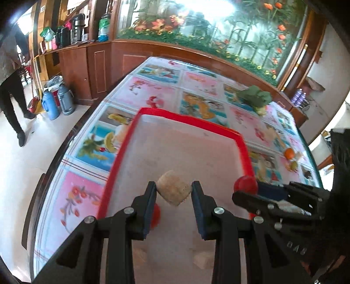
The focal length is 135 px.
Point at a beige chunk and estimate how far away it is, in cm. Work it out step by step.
Location: (173, 187)
Endpoints: (164, 198), (181, 177)
Span in pixels = sqrt((181 - 164)^2 + (198 - 177)^2) = 27 px
Physical span: about 2.4 cm
Depth = focal length * physical span / span in pixels = 135 * 2.4 / 27 = 12.0 cm
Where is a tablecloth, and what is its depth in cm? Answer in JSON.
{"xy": [153, 92], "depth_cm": 30.5}
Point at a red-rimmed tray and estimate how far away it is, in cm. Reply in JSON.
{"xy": [190, 122], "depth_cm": 23.5}
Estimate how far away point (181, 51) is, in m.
0.92
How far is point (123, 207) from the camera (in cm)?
14.5
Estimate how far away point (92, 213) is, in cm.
13.0
